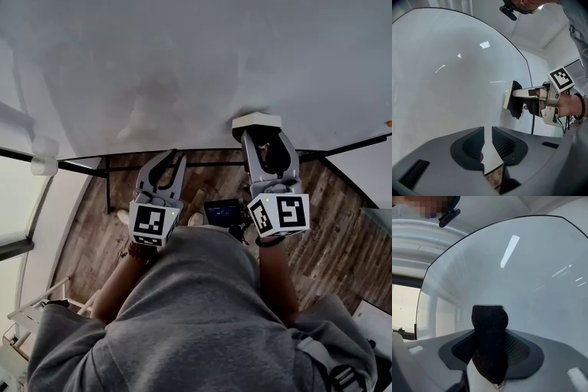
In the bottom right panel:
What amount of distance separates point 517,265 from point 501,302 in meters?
0.106

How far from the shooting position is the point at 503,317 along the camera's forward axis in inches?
3.65

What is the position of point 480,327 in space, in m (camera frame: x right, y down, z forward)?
(-0.014, 0.051, 0.094)

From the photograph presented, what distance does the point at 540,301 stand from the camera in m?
0.118

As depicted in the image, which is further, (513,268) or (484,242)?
(484,242)

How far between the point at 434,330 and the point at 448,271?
11.26 inches

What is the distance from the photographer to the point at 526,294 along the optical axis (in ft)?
0.436

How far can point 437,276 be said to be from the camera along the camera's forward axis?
0.339 metres

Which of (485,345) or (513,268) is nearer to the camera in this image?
(485,345)

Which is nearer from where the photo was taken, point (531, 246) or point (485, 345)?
point (485, 345)

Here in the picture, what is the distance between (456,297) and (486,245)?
0.231 meters

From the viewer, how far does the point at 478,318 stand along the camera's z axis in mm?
99

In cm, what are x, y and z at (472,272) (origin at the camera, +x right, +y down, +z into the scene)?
(-5.8, -7.3, 21.5)

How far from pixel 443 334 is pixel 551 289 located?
353 mm

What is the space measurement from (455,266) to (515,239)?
0.270 metres

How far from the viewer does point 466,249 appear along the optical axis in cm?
28.3

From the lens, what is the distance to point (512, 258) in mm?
171

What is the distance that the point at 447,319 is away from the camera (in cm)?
20.3

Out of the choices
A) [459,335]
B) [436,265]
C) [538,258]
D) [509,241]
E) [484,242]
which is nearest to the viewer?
[459,335]

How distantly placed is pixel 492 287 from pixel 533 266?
0.119 metres

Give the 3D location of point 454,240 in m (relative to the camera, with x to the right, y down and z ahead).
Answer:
(-0.414, -0.641, 0.613)

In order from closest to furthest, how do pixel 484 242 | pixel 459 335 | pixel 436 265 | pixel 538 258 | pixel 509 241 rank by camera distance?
pixel 459 335, pixel 538 258, pixel 509 241, pixel 484 242, pixel 436 265

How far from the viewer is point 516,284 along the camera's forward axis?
0.148 m
